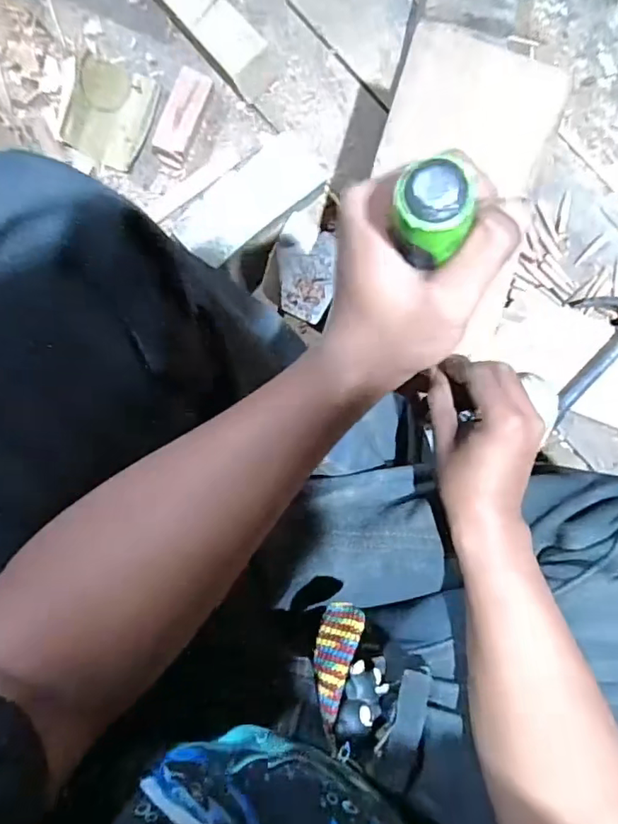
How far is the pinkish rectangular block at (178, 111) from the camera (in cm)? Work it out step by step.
Endpoints: (201, 73), (163, 161)
Physical span ≈ 10.4 cm
Span in the image = √((201 − 163)² + (161 − 73)²) = 96 px
Focal length ≈ 540 px
Distance from the camera = focal length × physical span / span in the image = 540 × 10.4 / 96 = 58.5 cm
